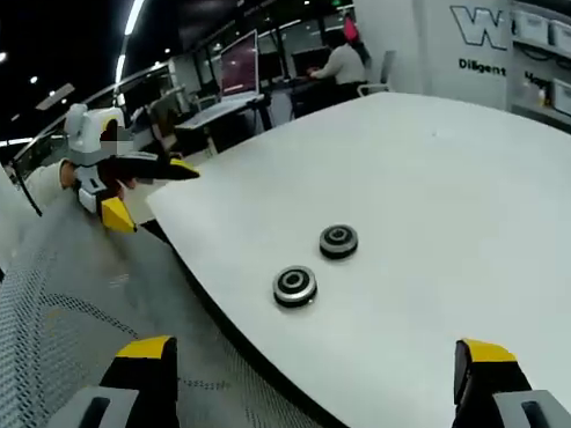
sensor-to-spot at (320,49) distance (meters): 2.93
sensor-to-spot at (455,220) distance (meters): 0.26
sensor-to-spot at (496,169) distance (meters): 0.33
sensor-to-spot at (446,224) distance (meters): 0.26
